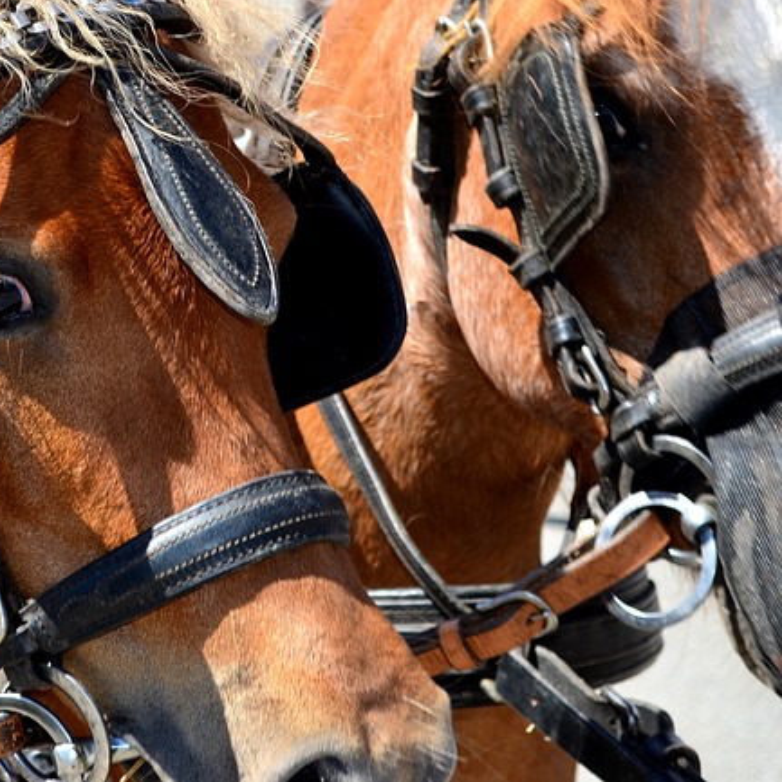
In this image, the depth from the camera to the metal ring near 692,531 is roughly 1.3 metres.
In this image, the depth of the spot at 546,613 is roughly 1.4 metres.
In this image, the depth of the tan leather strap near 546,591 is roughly 1.4 metres.
